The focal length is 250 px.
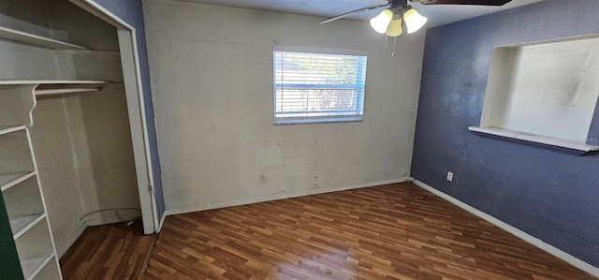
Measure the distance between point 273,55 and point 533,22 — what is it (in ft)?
8.17

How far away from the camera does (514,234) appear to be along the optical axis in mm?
2527

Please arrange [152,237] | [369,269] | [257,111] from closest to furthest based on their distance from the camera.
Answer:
[369,269]
[152,237]
[257,111]

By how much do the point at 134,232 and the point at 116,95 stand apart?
1.33 m

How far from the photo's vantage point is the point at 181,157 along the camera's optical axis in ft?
8.93

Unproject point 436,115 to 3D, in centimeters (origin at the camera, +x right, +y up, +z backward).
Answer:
(185, 33, -336)

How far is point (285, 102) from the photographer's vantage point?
9.92 ft

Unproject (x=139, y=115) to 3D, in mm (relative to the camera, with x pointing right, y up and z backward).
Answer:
(-1405, 214, -2193)

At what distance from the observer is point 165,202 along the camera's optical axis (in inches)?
109

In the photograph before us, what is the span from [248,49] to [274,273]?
220cm

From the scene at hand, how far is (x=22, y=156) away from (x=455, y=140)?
387 cm

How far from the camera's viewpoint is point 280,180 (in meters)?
3.19

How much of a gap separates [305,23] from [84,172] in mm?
2742

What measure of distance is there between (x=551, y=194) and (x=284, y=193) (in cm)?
268

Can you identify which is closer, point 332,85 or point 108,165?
point 108,165

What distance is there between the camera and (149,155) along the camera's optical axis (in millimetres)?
2307

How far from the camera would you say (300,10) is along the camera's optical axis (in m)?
2.68

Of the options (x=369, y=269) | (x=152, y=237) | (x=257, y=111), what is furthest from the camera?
(x=257, y=111)

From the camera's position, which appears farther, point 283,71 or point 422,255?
point 283,71

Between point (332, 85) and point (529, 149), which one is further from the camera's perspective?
point (332, 85)

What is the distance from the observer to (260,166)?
10.0 ft

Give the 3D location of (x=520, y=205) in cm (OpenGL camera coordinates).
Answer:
(221, -65, -249)

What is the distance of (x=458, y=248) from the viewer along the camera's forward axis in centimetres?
228
